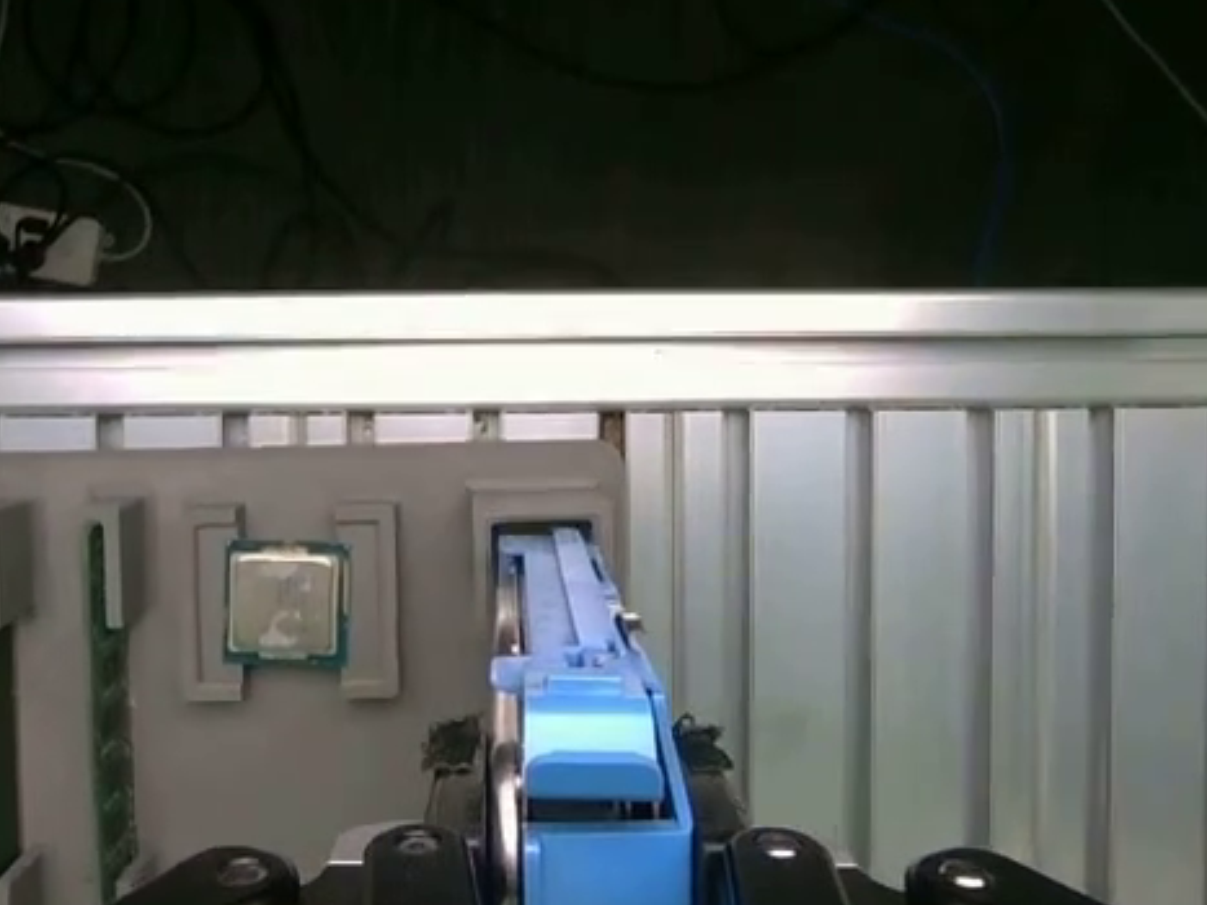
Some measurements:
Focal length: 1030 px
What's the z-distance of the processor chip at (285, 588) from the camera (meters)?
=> about 0.303 m
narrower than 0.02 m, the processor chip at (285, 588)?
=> no
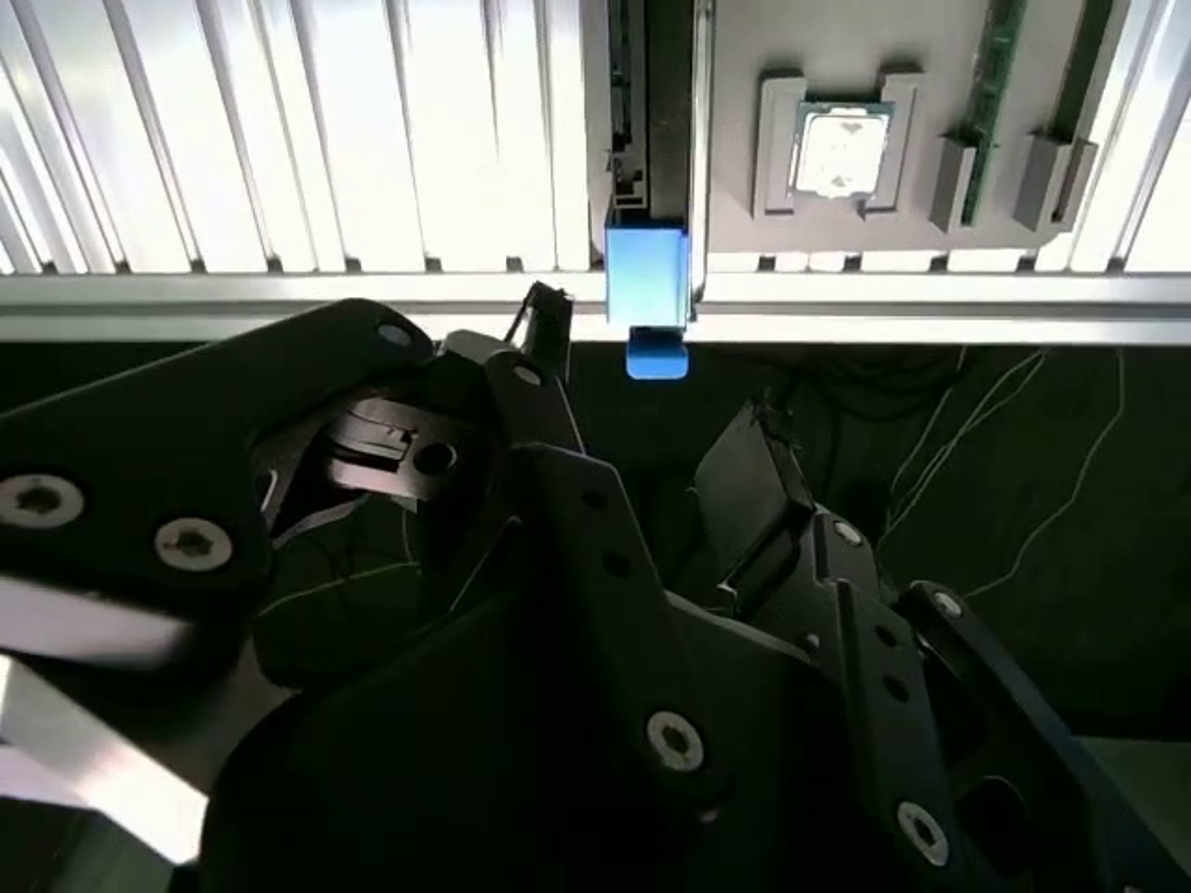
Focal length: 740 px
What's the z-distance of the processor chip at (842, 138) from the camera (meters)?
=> about 0.293 m
